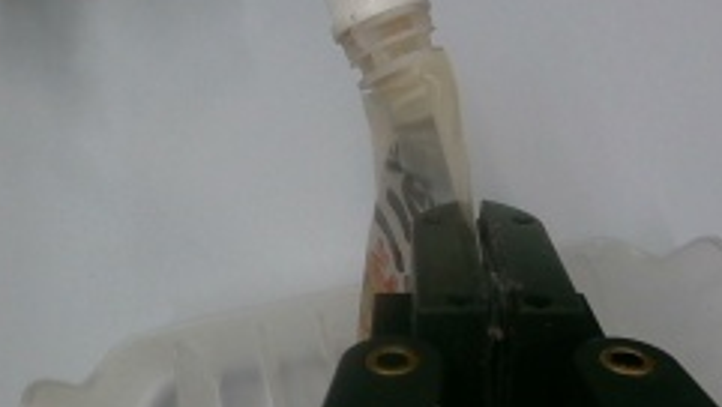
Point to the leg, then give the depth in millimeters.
Not in the image.
